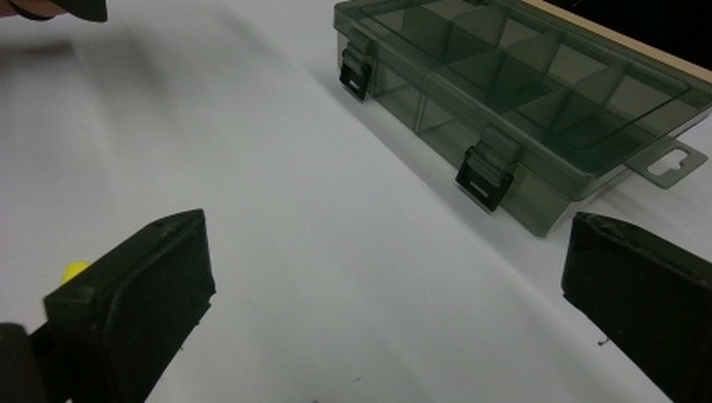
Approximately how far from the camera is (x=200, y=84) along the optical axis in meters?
0.26

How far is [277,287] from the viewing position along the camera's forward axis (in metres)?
0.16

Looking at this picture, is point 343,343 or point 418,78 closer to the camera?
point 343,343

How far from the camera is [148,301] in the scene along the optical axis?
0.06 m

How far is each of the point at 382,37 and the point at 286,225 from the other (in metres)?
0.13

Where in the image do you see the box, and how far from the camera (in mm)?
(519,93), 229 mm

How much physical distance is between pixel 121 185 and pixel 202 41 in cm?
16.5

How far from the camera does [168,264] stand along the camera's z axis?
0.07 metres

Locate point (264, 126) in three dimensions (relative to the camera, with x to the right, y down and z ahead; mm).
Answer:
(-57, -47, 231)

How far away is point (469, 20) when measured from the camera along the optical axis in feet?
0.87

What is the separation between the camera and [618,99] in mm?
240

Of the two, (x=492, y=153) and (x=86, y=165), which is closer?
(x=492, y=153)

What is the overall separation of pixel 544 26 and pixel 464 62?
100 millimetres

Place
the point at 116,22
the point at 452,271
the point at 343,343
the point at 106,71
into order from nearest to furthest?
the point at 343,343
the point at 452,271
the point at 106,71
the point at 116,22

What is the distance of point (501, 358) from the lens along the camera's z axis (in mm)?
144

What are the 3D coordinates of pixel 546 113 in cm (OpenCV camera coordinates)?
(10.5, -4.8, 19.9)

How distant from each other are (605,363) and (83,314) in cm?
17.4

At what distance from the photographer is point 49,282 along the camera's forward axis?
154 millimetres
